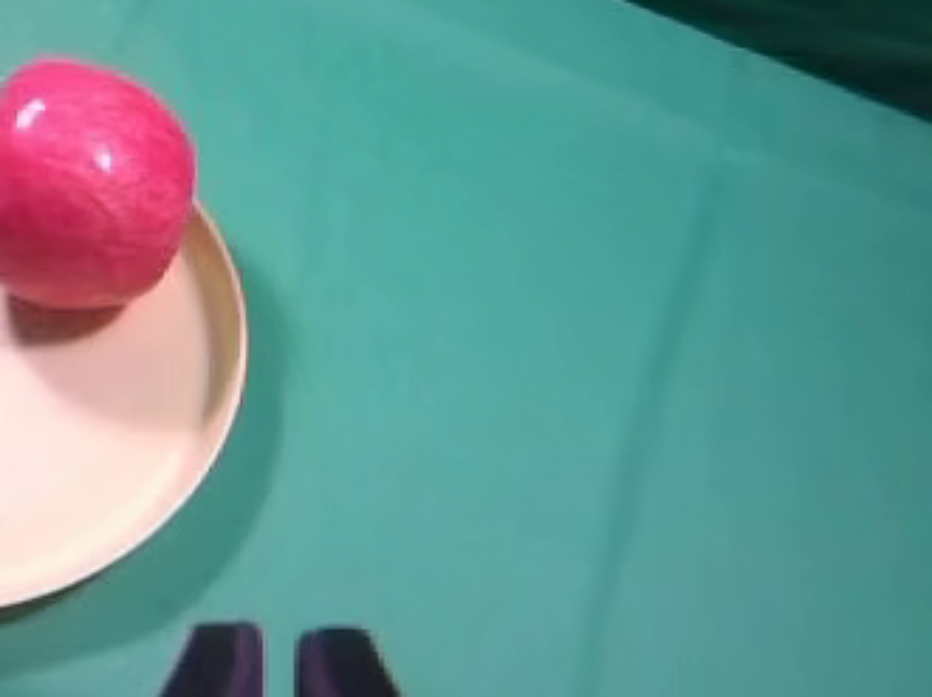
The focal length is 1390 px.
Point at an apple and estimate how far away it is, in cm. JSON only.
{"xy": [80, 204], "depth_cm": 41.0}
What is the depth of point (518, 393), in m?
0.48
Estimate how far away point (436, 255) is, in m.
0.50
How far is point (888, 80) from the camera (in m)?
0.59
